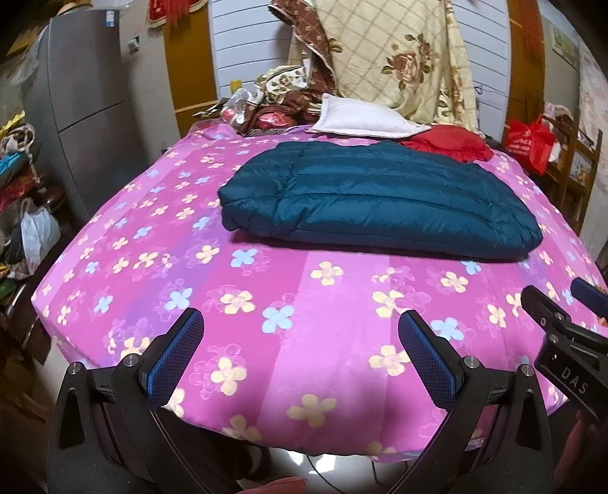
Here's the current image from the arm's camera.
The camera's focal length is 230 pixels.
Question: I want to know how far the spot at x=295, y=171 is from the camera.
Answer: It's roughly 14.2 inches from the lens.

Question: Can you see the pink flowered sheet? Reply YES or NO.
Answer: YES.

